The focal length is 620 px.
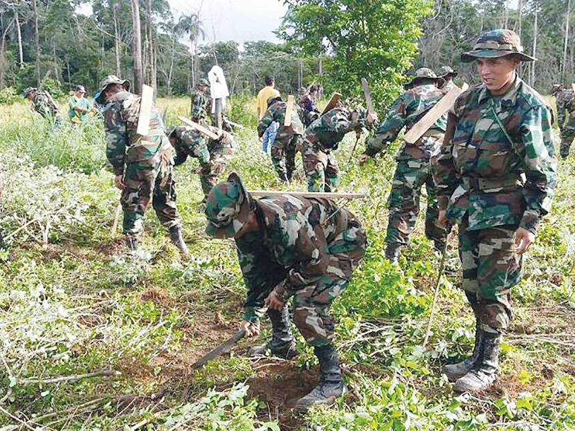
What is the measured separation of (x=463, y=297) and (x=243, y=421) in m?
2.05

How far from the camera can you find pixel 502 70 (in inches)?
110

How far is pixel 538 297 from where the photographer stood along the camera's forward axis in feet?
13.8

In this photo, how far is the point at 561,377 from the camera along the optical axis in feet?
10.3

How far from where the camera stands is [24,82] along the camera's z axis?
29598 mm

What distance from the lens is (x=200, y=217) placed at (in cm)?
657

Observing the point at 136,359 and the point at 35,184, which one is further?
the point at 35,184

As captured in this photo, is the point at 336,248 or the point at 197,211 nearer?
the point at 336,248

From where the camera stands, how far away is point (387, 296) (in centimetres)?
359

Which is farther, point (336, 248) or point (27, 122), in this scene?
point (27, 122)

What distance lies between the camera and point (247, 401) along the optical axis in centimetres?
303

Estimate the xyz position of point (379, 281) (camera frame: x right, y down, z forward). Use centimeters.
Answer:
(54, 39, 362)

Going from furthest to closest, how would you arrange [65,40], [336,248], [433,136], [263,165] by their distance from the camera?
[65,40] > [263,165] > [433,136] > [336,248]

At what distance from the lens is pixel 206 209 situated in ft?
8.31

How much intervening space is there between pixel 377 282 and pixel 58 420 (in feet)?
6.07

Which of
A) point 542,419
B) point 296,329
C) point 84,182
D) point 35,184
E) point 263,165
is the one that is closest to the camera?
point 542,419

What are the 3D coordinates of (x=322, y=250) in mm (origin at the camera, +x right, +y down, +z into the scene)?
(163, 165, 2865)

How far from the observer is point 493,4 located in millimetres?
36278

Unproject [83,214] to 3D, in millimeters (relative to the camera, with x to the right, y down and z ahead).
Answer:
(-2081, -10, 6287)

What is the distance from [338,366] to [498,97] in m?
1.49

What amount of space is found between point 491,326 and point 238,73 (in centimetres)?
2767

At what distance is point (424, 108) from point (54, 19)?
31960 millimetres

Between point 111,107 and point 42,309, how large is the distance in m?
2.01
